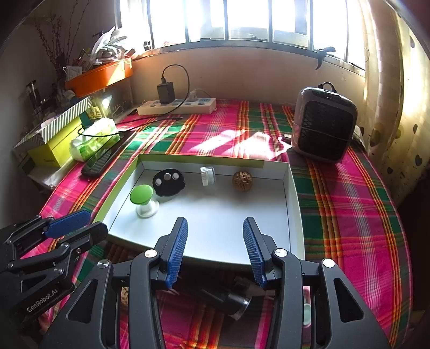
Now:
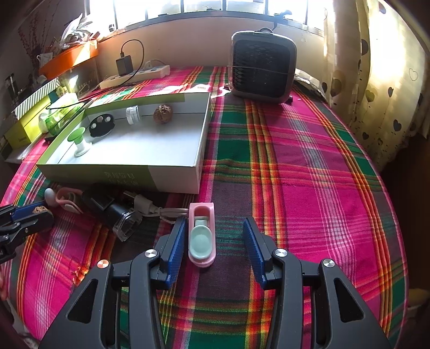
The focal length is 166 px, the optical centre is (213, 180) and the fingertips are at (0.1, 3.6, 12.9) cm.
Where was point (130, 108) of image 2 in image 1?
[205, 169]
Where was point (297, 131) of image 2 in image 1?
[350, 198]
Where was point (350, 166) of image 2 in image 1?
[385, 228]
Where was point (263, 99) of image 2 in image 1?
[322, 160]
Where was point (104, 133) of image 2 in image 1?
[173, 193]
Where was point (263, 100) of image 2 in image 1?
[321, 161]
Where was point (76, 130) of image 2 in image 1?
[139, 187]
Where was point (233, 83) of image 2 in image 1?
[298, 143]
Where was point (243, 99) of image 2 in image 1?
[305, 159]
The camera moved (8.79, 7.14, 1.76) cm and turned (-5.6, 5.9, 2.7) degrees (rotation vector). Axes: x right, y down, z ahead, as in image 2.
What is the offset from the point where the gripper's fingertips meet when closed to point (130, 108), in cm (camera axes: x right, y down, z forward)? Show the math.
Same point in image 1: (205, 169)
Lens distortion: too large to triangulate
Estimated depth: about 20.6 cm
Right of the camera: about -12.3 cm
Down from the camera: about -10.6 cm
From the fingertips = (right, down, depth) - fingertips = (-12.3, -10.6, 20.6) - (0.1, 3.6, 12.9) = (-12.4, -14.2, 7.7) cm
If I closed now, would that point be between the fingertips? no
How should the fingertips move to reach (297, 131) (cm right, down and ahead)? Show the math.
Same point in image 1: (350, 198)
Lens distortion: too large to triangulate
Estimated depth: about 21.6 cm
Right of the camera: about 12.4 cm
Down from the camera: about -7.3 cm
From the fingertips = (right, down, depth) - fingertips = (12.4, -7.3, 21.6) - (0.1, 3.6, 12.9) = (12.3, -10.9, 8.7) cm
If I closed now, would that point be between the fingertips? no
